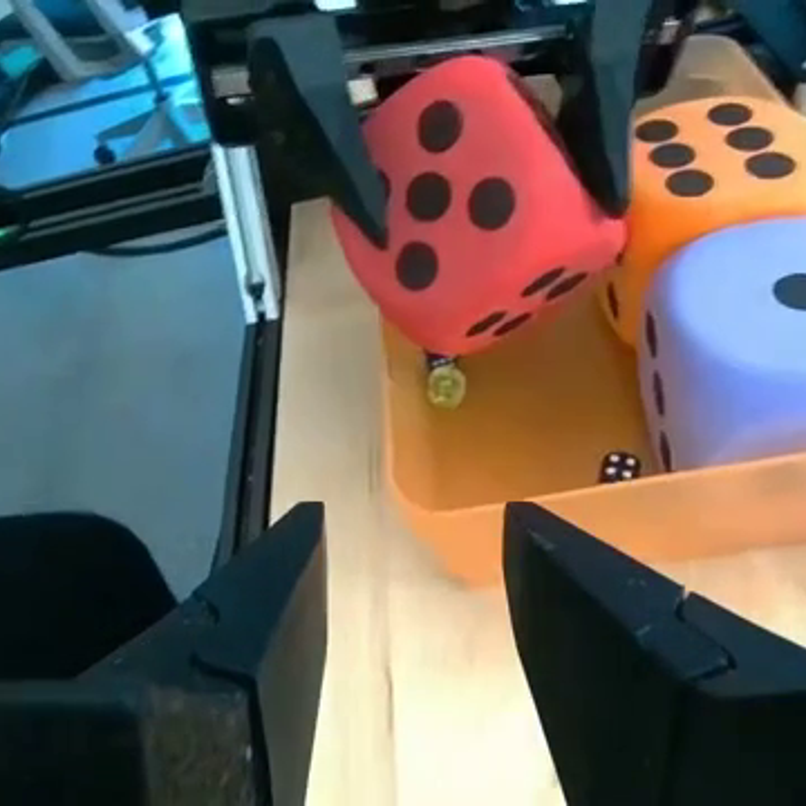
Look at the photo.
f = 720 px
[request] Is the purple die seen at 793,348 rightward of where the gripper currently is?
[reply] yes
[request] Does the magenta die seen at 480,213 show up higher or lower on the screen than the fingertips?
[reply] higher
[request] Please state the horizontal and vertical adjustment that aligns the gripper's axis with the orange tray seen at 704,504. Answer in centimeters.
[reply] right: 9.7 cm and down: 5.5 cm
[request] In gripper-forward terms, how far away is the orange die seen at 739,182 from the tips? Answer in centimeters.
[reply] 17.5 cm
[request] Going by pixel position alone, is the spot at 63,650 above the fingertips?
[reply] no
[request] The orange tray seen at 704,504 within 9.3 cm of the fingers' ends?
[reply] no
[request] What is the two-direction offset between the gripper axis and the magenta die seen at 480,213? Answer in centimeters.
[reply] right: 2.8 cm and up: 3.0 cm
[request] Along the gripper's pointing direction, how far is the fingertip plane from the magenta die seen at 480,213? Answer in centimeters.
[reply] 14.4 cm
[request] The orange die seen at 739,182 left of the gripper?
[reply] no
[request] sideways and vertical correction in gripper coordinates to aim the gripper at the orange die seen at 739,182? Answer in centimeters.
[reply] right: 12.7 cm and up: 3.8 cm
